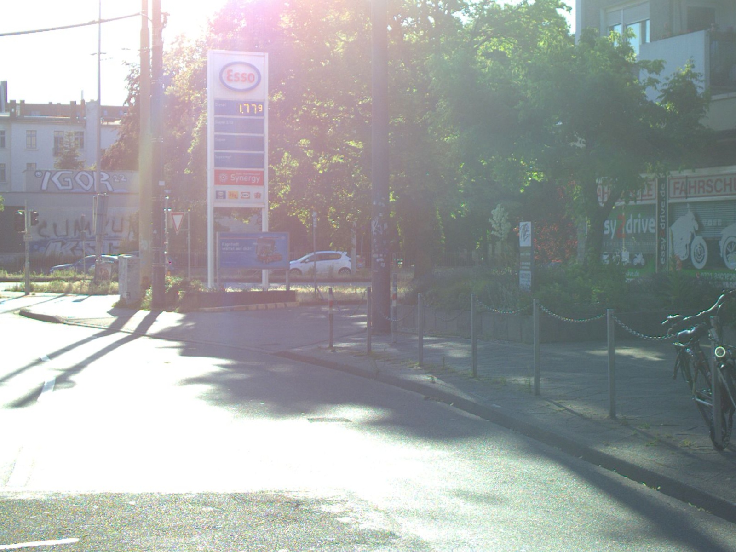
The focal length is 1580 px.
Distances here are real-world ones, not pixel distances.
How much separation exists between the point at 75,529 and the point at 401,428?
582 centimetres

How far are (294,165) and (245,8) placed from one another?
6523 millimetres

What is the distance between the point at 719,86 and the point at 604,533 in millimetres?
22951

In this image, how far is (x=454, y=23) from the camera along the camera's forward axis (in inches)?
1989

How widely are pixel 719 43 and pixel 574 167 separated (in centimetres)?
444

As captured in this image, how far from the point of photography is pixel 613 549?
27.4ft

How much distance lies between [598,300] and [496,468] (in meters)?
14.1

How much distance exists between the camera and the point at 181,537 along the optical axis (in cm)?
852

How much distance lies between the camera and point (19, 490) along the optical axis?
10.1 metres

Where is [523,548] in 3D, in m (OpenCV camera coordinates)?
(0.82, 1.42, 8.27)

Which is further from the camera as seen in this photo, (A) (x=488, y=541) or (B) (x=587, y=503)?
(B) (x=587, y=503)

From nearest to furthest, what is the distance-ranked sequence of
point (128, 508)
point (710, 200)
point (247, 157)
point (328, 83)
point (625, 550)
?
point (625, 550) < point (128, 508) < point (710, 200) < point (247, 157) < point (328, 83)

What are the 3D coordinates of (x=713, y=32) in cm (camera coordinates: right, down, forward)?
(833, -582, 3786)

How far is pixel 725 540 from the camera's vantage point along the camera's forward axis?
8.57m

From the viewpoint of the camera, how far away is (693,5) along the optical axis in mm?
33277

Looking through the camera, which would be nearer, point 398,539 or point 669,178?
point 398,539

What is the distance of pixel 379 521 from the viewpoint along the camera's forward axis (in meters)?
9.31

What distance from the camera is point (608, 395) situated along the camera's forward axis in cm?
1607

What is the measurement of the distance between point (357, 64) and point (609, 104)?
24531 millimetres

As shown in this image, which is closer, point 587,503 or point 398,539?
point 398,539

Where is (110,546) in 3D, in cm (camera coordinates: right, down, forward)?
(-134, 139, 820)

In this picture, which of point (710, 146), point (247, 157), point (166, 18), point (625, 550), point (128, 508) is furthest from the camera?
point (247, 157)

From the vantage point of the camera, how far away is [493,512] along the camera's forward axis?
9422 mm
